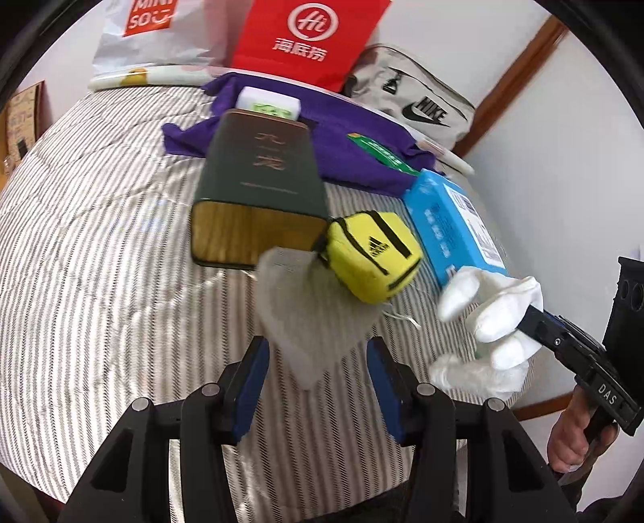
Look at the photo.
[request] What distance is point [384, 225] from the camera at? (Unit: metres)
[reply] 0.223
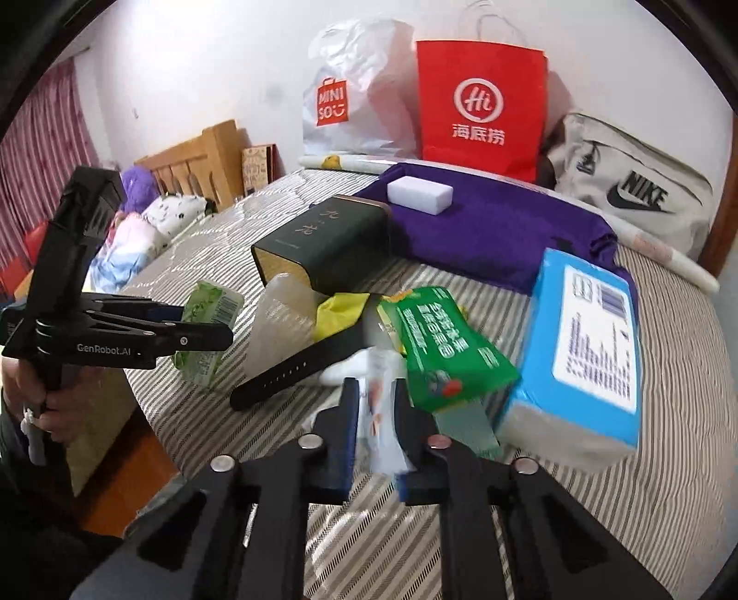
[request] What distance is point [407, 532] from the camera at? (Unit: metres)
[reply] 0.129
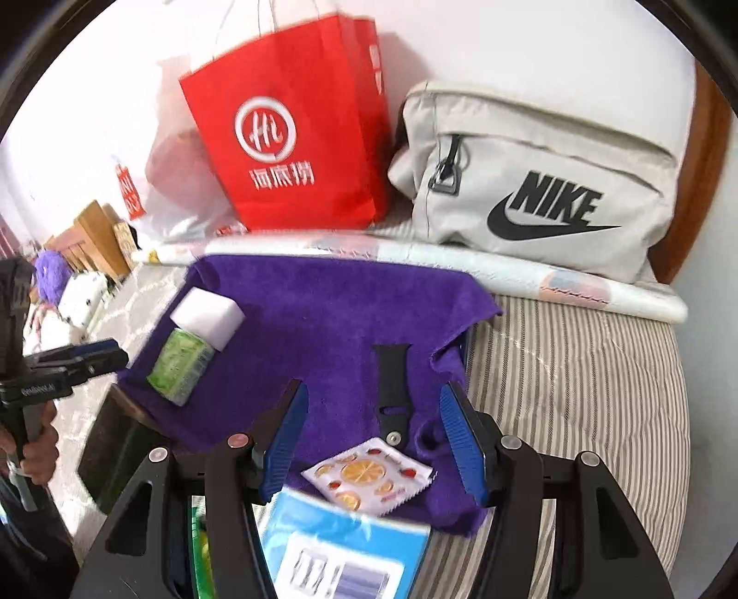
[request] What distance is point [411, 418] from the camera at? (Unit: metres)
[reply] 0.206
